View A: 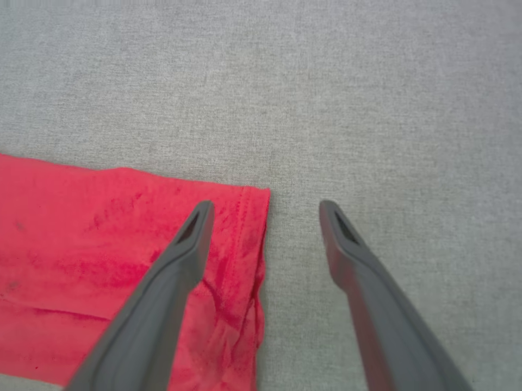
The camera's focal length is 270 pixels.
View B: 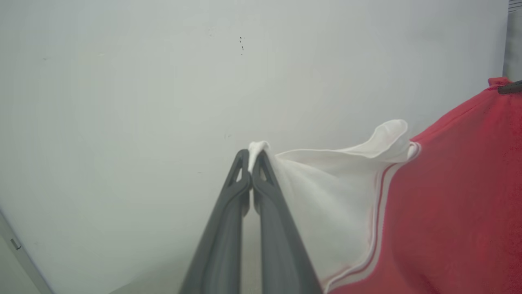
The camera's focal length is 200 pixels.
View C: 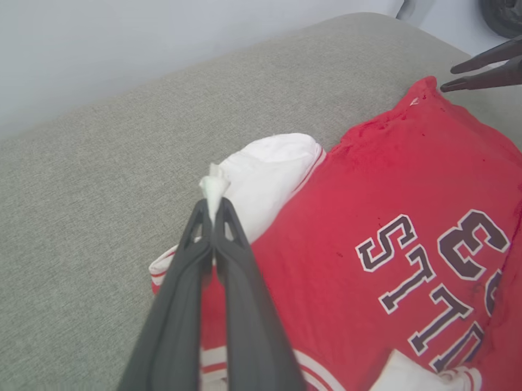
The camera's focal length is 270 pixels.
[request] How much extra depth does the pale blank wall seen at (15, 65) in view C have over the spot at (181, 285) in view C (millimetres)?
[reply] 258
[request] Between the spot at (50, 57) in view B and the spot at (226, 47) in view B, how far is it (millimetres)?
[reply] 412
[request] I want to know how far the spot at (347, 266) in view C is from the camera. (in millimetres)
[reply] 226
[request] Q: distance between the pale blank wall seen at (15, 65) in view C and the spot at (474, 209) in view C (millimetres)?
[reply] 597
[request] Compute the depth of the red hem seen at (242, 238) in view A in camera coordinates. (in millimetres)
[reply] 157
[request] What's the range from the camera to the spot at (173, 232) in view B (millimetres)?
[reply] 633
